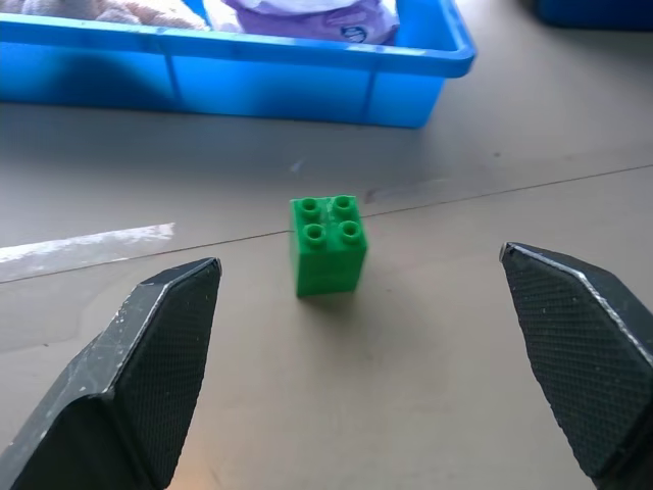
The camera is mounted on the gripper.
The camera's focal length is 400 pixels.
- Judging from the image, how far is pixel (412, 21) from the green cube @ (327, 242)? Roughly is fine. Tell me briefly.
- 257 mm or so.
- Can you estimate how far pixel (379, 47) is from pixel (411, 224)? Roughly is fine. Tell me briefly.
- Around 109 mm, point to point.
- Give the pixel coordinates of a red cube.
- I can't tell, because I don't see any red cube.
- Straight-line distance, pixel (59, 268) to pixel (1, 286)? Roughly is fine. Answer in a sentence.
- That's roughly 26 mm.
